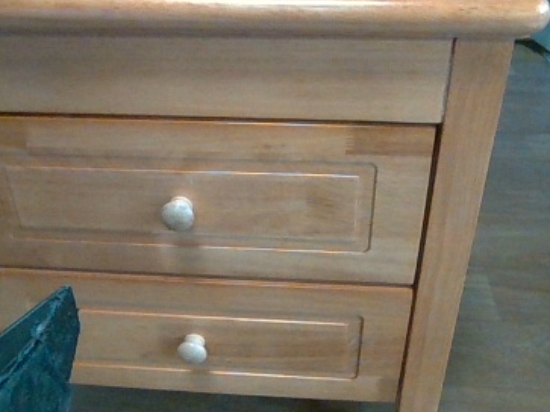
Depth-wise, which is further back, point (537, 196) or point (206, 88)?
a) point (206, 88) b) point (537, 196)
b
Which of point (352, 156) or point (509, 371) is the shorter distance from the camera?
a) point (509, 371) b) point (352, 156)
b
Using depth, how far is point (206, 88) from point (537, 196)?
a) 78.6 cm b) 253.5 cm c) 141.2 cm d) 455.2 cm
a
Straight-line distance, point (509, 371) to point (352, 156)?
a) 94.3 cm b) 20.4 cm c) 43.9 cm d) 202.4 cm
c
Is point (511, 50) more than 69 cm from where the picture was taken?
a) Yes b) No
b
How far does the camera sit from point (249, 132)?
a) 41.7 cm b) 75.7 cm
a
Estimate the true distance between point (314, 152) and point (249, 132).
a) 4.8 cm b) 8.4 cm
a
